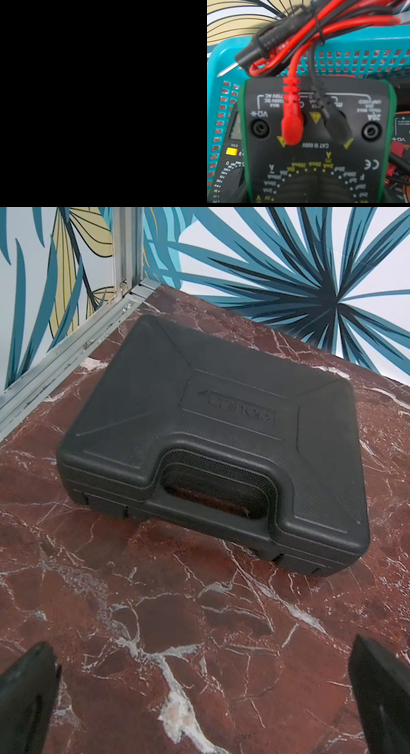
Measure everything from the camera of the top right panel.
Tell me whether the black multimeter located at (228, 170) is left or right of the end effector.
left

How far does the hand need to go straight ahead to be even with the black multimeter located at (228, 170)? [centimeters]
around 3.9 centimetres

